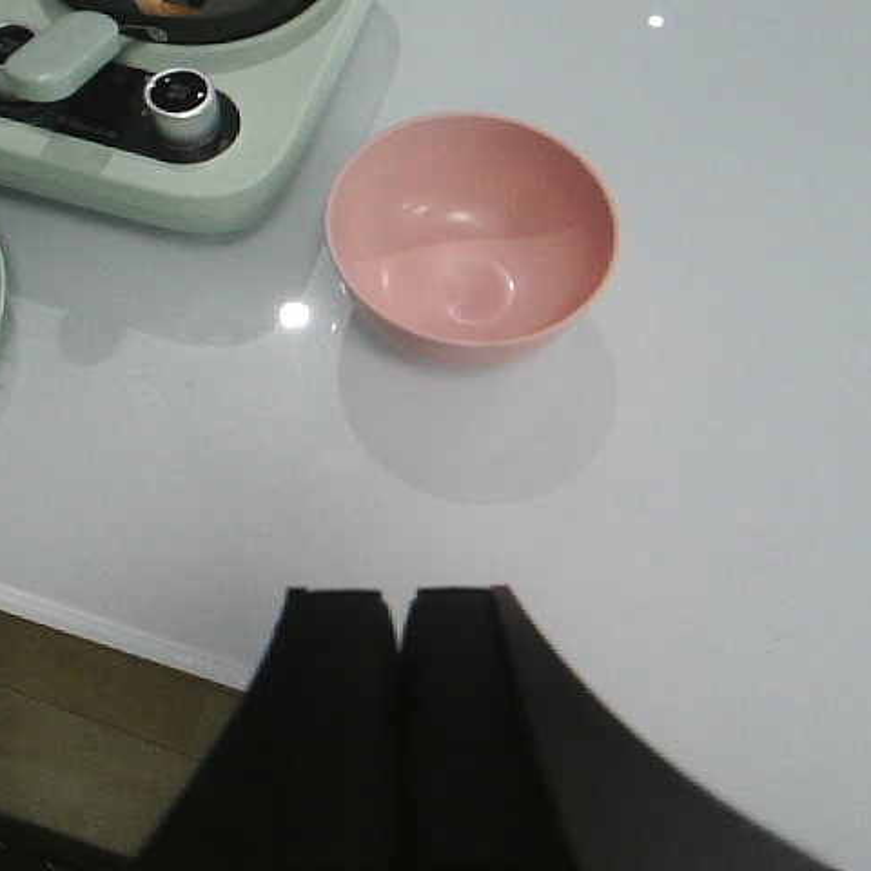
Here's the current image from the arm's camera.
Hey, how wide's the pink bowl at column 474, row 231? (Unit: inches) 5.0 in
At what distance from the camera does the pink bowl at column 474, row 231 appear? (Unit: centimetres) 44.6 cm
